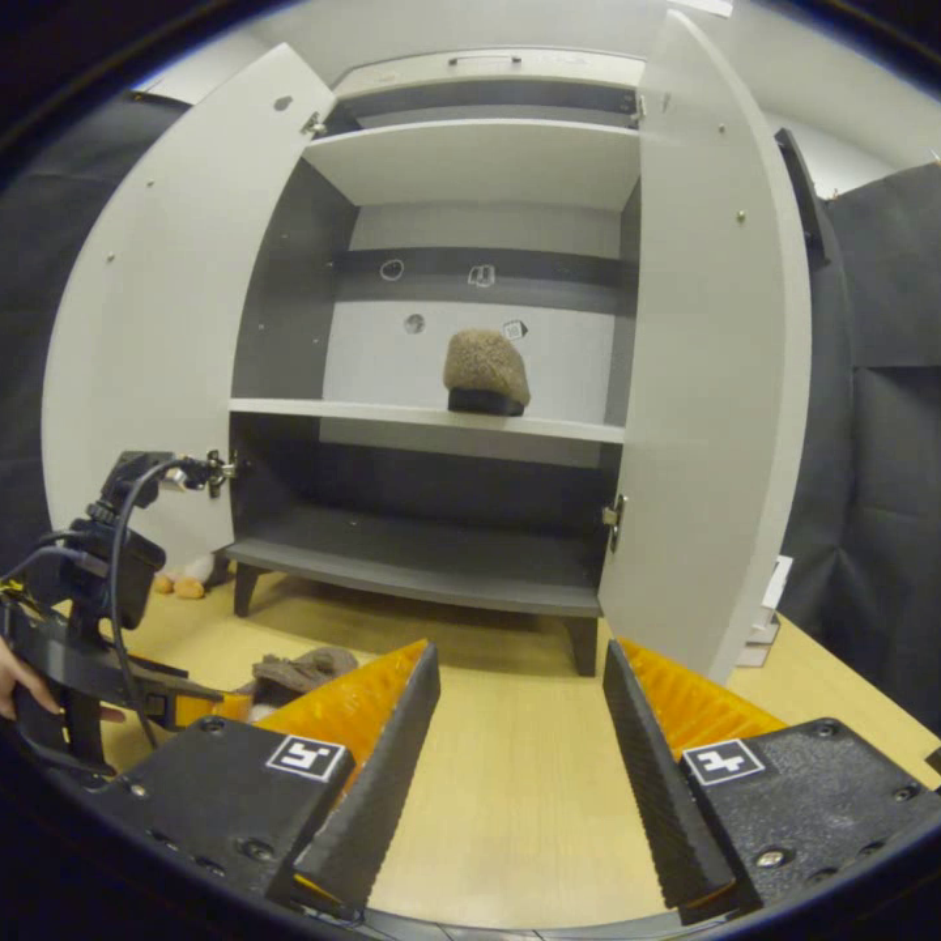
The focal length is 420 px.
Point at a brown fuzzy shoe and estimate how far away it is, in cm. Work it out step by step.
Location: (488, 387)
Endpoints: (443, 372), (524, 372)
Apparent size = 524 - 443 = 81 px
Physical size ~ 7.1 cm
Distance from the camera = focal length * physical size / apparent size = 420 * 7.1 / 81 = 36.8 cm
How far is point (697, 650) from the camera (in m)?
0.186
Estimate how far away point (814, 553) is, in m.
0.921
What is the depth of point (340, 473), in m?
0.670
